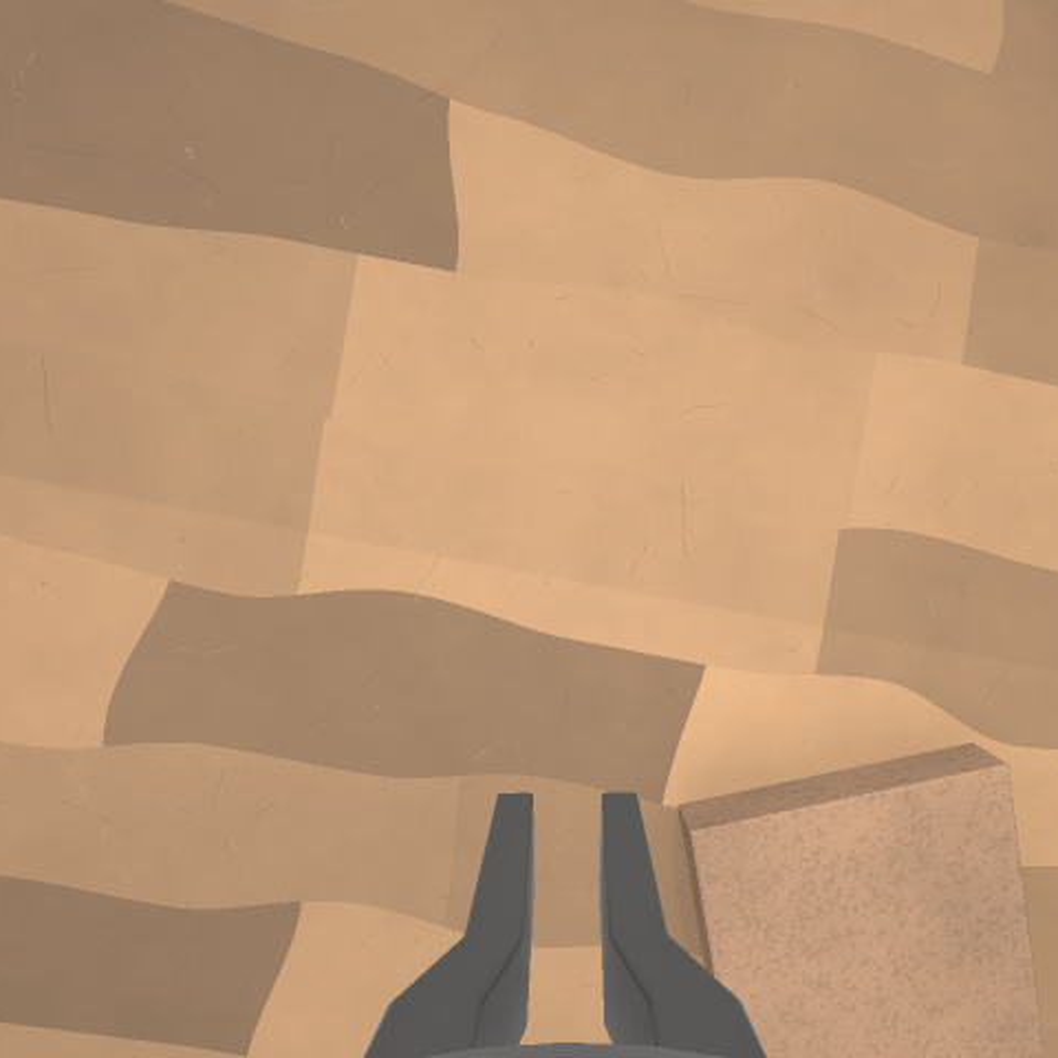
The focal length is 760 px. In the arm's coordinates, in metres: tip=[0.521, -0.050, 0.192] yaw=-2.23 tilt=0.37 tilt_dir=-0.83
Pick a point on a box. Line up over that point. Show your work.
Box: pixel (871, 909)
Spot straight below the gripper: (542, 644)
Error right in the picture ≈ 0.104 m
Error up in the picture ≈ -0.082 m
Picture right, in the arm's axes = (cos(yaw), sin(yaw)) = (cos(-2.23), sin(-2.23)) = (-0.612, -0.790)
Picture up, in the arm's axes = (-sin(yaw), cos(yaw)) = (0.790, -0.612)
Move = error right * picture right + error up * picture up = 0.104 * (-0.612, -0.790) + (-0.082) * (0.790, -0.612) = (-0.128, -0.032) m
Goal = tip + move = (0.521, -0.050) + (-0.128, -0.032) = (0.393, -0.082) m
Distance to move = sqrt((-0.128)^2 + (-0.032)^2) = 0.132 m
Lined up to begin with (within 0.02 m)? 0.132 >= 0.02, so no
